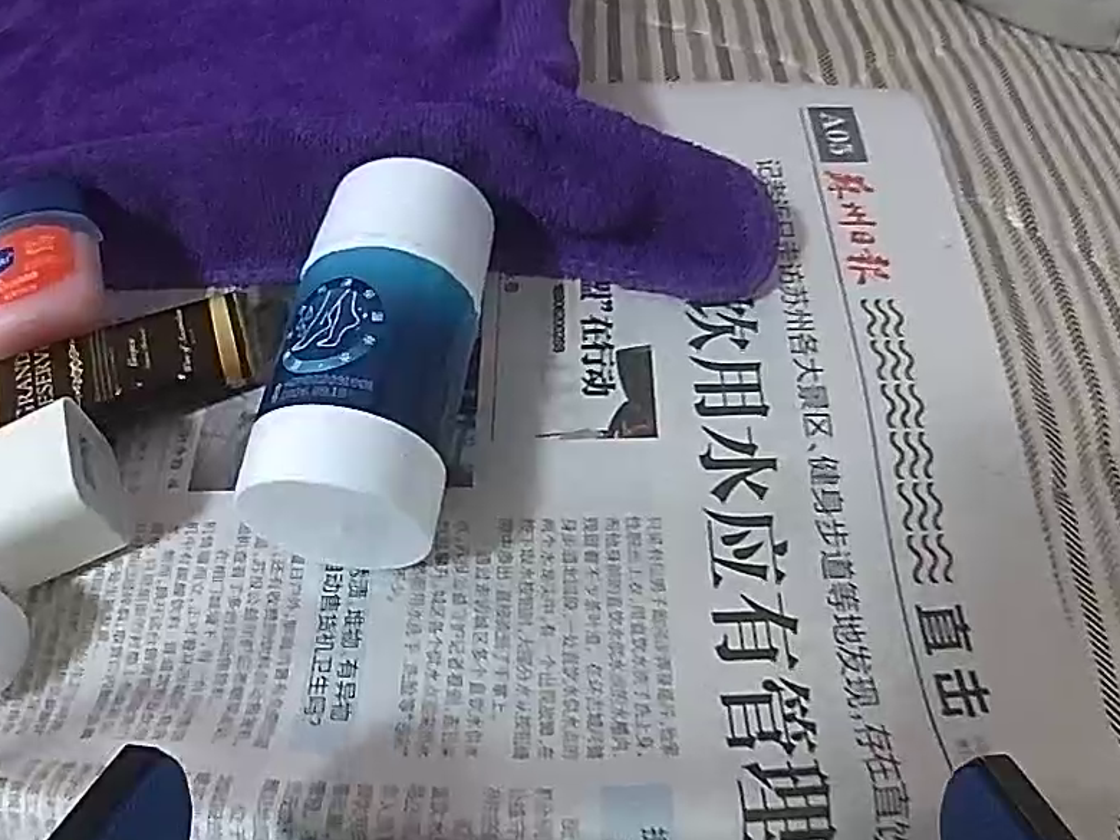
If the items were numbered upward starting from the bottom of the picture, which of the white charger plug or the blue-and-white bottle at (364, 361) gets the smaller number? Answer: The white charger plug
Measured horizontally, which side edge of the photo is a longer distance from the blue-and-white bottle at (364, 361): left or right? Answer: Right
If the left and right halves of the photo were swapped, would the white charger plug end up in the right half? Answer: Yes
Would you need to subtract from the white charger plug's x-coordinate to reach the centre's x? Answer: No
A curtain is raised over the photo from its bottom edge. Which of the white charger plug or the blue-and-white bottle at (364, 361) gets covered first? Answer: The white charger plug
